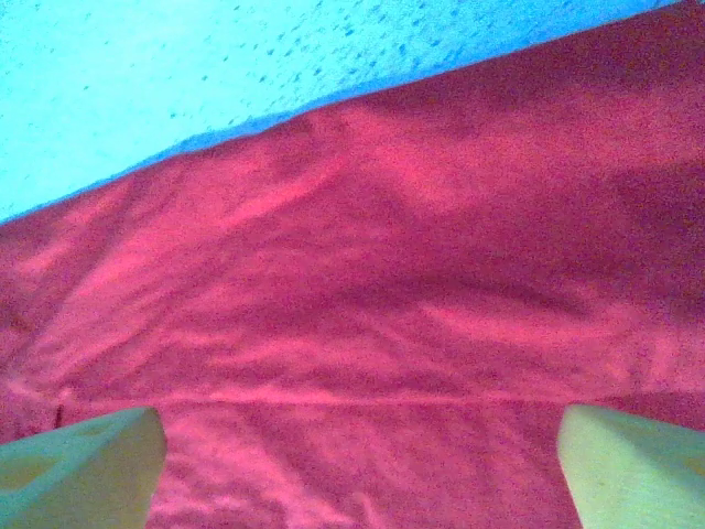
The surface at (387, 99) lies at roughly 184 millimeters from the camera.
The surface at (365, 261) lies at roughly 199 millimeters from the camera.
The surface at (199, 110) lies at roughly 230 millimeters from the camera.
The surface at (274, 403) lies at roughly 227 millimeters from the camera.
The surface at (626, 173) lies at roughly 156 millimeters from the camera.
The surface at (476, 386) lies at roughly 186 millimeters from the camera.
